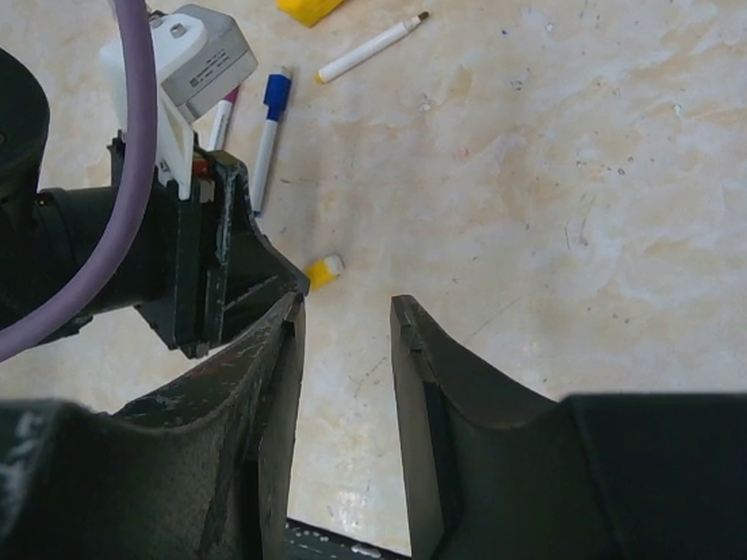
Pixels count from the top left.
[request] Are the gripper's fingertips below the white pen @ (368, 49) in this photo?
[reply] Yes.
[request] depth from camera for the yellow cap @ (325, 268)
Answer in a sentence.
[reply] It's roughly 341 millimeters from the lens.
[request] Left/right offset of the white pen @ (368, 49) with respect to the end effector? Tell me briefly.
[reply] Maybe 9 millimeters right.
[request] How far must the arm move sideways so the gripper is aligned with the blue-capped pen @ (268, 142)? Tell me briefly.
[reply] 63 millimeters left.
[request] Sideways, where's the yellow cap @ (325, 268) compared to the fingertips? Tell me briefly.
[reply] About 20 millimeters left.
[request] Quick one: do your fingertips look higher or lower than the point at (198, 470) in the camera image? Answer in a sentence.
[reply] The fingertips are higher in the camera image.
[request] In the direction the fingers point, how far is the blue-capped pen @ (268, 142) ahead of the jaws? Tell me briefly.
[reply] Still 217 millimeters.
